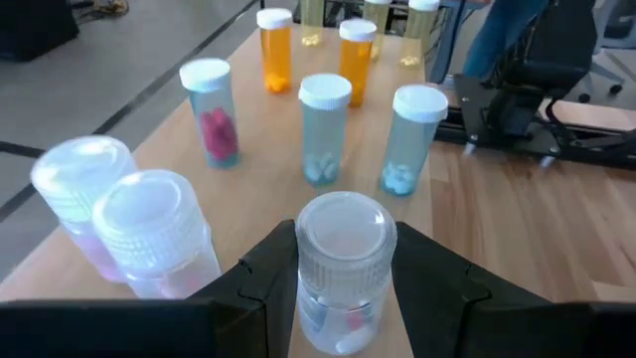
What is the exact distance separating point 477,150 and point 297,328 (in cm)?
42.4

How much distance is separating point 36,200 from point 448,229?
181.4 cm

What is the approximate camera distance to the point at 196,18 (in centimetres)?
310.3

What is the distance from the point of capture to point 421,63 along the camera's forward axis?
33.2cm

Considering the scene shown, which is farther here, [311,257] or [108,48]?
[108,48]

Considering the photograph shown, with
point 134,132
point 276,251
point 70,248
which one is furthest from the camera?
point 134,132

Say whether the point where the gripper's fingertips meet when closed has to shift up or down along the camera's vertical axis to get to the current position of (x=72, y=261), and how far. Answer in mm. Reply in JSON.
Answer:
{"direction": "down", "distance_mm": 19}

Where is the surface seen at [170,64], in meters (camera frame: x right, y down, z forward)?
(-1.122, -0.880, 2.395)

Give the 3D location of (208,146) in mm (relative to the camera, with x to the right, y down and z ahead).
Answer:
(-68, -21, 196)

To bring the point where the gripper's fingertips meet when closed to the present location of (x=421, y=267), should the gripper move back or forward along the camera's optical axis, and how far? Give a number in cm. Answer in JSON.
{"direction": "back", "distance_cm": 3.2}

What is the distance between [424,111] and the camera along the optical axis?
0.15 metres

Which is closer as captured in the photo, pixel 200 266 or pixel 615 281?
pixel 200 266

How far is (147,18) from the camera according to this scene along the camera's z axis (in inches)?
120.29

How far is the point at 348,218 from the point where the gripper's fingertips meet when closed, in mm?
9

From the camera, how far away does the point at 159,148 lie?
214mm

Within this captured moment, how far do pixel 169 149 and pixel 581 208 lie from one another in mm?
463

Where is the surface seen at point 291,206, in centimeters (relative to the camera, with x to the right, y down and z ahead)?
(-1.6, 1.4, 18.5)

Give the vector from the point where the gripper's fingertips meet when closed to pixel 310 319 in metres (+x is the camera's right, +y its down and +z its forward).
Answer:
(-0.014, 0.033, 0.011)

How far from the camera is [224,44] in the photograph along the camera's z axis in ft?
8.81

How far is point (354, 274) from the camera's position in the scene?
9.7 cm

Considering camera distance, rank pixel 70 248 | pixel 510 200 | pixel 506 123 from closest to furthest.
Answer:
pixel 70 248
pixel 510 200
pixel 506 123

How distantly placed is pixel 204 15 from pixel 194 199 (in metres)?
3.63

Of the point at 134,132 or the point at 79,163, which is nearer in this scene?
the point at 79,163

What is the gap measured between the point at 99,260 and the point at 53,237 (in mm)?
50

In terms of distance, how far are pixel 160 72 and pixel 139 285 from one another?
2.58 meters

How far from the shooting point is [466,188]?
0.41 m

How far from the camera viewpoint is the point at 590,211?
1.282ft
